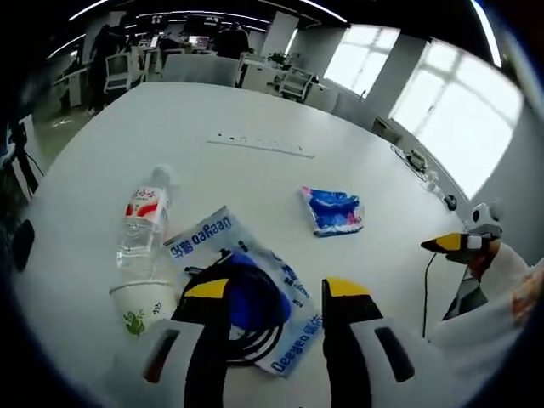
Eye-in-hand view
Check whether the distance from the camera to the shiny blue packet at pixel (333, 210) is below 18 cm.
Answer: No
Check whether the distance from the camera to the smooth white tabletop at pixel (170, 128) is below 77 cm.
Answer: Yes
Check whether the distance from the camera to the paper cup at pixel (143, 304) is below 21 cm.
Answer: Yes
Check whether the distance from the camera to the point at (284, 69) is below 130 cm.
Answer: No
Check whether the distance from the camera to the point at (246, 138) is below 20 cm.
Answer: No
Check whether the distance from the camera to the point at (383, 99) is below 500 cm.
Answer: Yes
